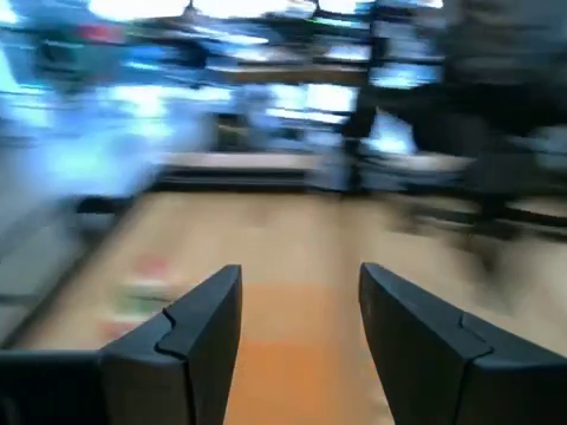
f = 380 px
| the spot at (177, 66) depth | 318.2 cm |
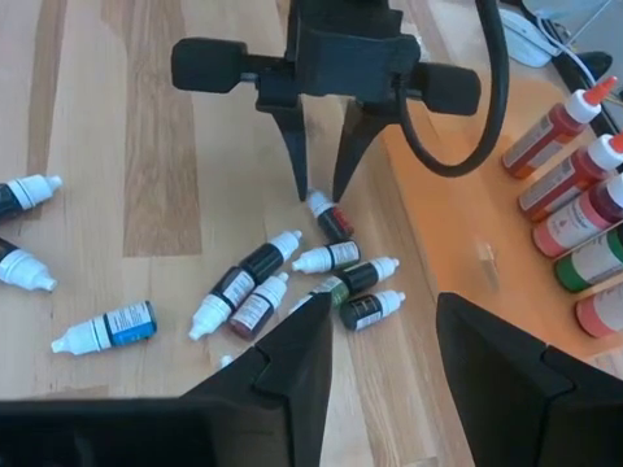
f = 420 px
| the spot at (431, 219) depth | 35.3 cm |
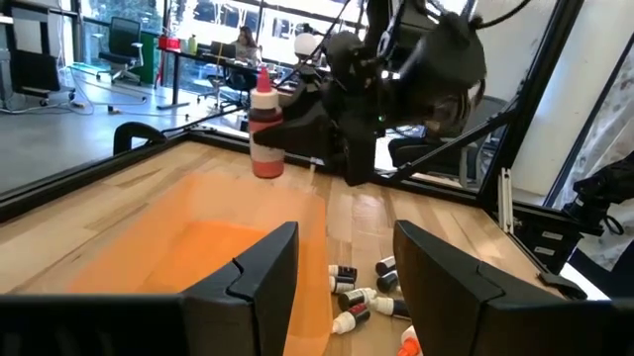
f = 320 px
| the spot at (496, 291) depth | 6.0 cm |
